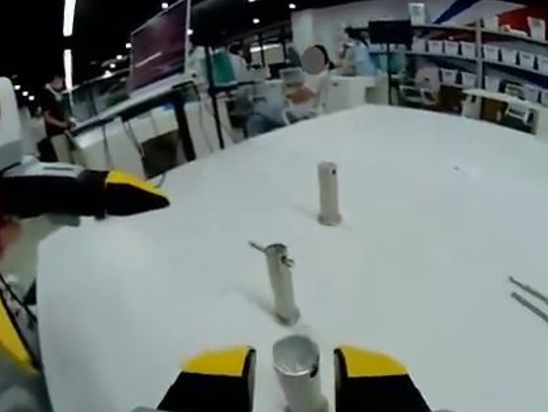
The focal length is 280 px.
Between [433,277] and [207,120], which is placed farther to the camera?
[207,120]

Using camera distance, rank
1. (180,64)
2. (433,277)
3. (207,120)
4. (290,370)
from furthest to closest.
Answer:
(207,120), (180,64), (433,277), (290,370)

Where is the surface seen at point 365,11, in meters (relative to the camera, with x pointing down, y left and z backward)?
(-4.002, -1.766, -4.415)

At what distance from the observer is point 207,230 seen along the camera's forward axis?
1.046 feet

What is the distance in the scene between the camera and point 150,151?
79.96 inches

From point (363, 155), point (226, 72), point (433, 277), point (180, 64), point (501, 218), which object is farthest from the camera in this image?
point (226, 72)

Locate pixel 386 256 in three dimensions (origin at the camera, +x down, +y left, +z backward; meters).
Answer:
(0.045, -0.101, -0.234)

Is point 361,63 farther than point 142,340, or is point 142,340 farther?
point 361,63

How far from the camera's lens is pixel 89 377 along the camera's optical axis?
0.484ft

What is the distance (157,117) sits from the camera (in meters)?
1.806

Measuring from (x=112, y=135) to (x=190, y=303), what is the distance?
184.9 centimetres

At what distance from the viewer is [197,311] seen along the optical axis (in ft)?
0.675

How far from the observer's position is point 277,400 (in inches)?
5.22

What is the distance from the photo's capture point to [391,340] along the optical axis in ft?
0.514

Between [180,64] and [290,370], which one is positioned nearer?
[290,370]

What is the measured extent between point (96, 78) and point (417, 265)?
582.4cm

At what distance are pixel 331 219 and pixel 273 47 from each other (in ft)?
20.802

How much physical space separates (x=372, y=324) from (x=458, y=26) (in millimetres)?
5530

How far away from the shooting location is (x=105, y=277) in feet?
0.853

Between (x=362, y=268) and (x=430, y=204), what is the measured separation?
5.91 inches

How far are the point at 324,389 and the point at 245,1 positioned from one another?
203.9 centimetres

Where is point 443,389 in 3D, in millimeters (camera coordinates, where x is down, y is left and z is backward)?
(106, -100, -115)

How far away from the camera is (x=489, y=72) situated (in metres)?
3.223
